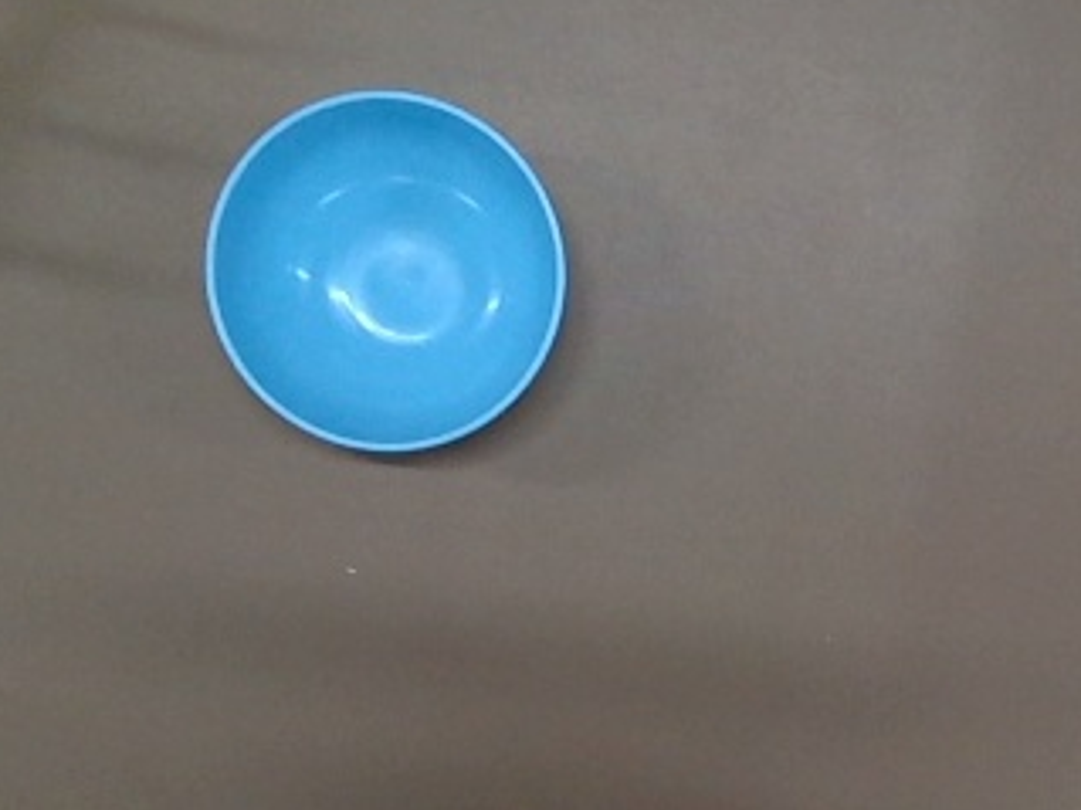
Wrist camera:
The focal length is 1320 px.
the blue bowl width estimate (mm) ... 136
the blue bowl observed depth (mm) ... 532
